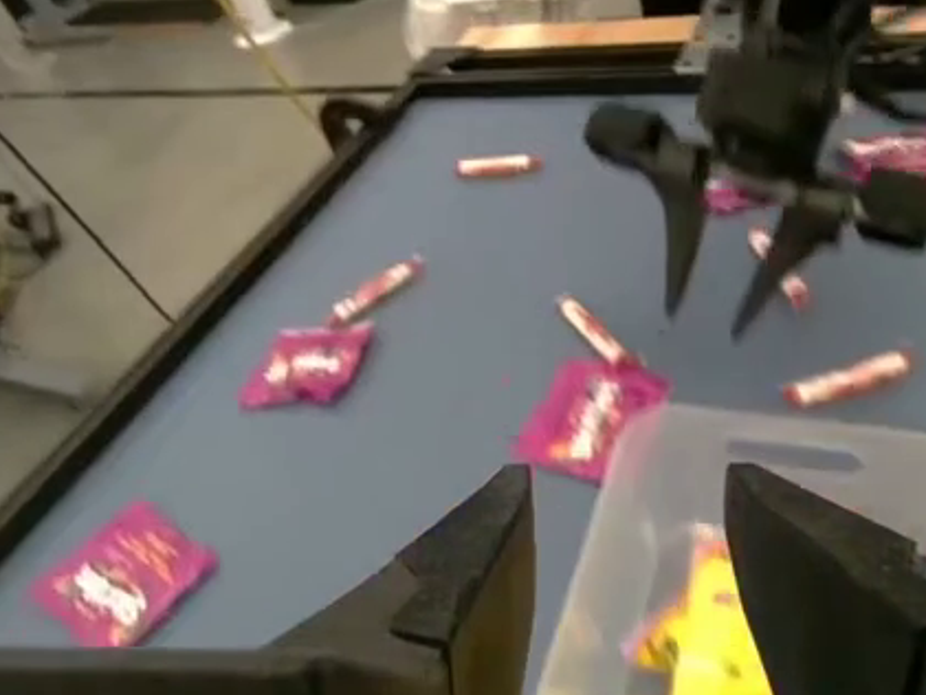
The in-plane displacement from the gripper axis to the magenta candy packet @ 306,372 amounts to 7 inches left and 4 inches down.
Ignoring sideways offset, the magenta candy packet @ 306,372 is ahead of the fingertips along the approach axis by 14 inches.
